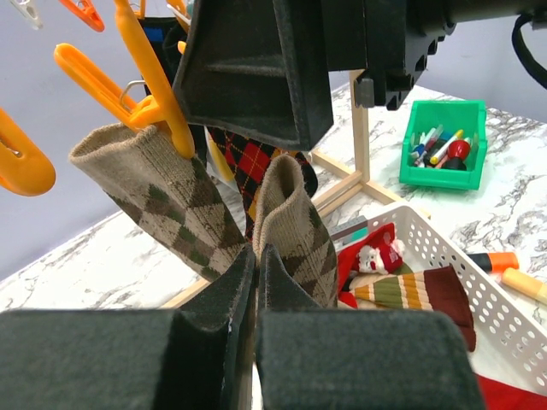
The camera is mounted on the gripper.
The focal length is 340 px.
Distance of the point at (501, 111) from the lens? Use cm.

Roughly 69.1 cm

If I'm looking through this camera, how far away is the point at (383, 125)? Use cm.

Roughly 73.9 cm

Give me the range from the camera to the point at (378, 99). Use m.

Roughly 0.105 m

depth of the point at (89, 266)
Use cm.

Roughly 61.9 cm

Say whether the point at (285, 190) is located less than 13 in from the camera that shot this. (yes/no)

Yes

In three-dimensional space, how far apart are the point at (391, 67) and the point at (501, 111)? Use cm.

Roughly 75.5 cm

